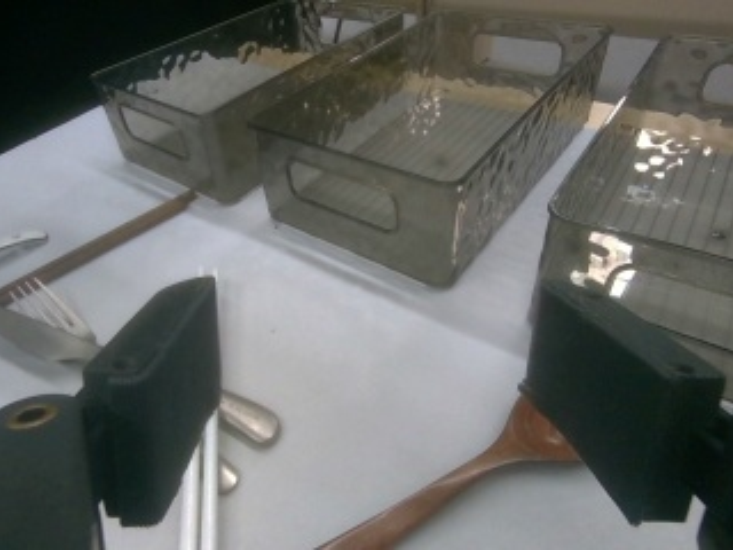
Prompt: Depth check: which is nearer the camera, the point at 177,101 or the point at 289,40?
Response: the point at 177,101

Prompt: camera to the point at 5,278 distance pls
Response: 13.2 in

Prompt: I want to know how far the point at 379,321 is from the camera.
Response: 11.5 in

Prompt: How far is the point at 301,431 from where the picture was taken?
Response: 9.5 in

